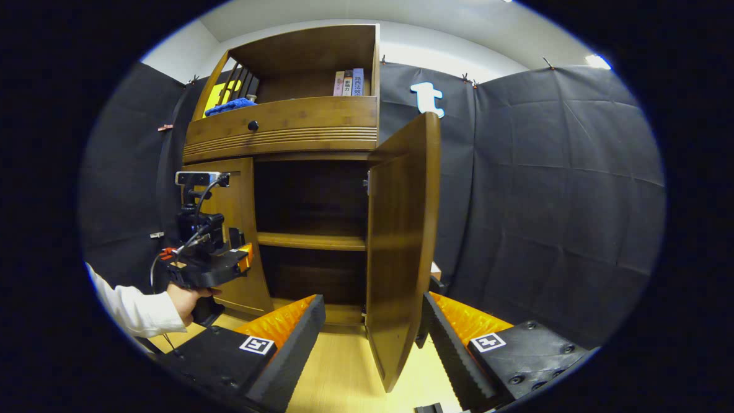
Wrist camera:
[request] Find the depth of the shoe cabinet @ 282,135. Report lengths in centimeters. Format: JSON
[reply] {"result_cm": 38.3}
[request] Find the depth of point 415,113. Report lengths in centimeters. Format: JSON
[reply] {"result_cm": 90.7}
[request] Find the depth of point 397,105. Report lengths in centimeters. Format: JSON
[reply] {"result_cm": 89.6}
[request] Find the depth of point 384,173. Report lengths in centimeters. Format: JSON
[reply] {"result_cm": 27.1}
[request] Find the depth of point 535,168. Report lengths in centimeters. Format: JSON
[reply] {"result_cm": 62.7}
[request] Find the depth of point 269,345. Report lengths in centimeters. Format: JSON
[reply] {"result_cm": 6.2}
